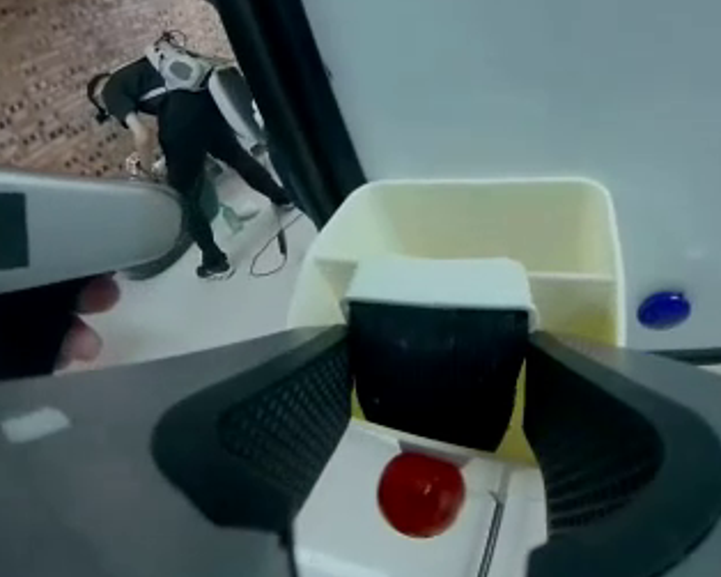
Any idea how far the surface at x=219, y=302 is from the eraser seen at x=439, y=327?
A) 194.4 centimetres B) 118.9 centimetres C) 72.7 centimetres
A
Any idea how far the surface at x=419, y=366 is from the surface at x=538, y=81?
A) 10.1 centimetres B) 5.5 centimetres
A
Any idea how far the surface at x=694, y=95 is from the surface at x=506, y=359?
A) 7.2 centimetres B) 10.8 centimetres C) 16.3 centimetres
B
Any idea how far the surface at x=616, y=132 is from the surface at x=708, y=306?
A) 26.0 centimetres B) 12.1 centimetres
B
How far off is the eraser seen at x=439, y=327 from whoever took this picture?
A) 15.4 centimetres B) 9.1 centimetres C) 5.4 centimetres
B
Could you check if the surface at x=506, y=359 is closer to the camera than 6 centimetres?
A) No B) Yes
A
